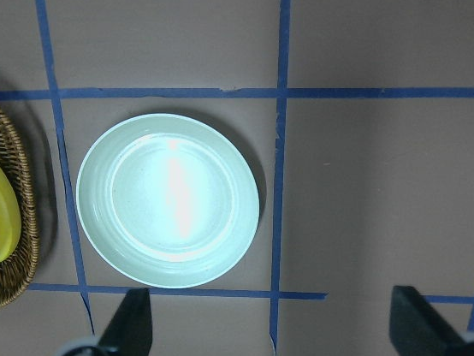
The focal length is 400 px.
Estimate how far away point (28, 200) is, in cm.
41.8
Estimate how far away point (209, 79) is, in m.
0.404
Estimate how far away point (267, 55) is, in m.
0.393
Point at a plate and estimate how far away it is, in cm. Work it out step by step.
Position in the image: (168, 198)
Endpoints: (102, 135), (232, 266)
Size in pixels = sqrt((232 - 102)**2 + (266 - 135)**2) = 185 px
True size ~ 19.5 cm
Depth = focal length * true size / size in pixels = 400 * 19.5 / 185 = 42.2 cm
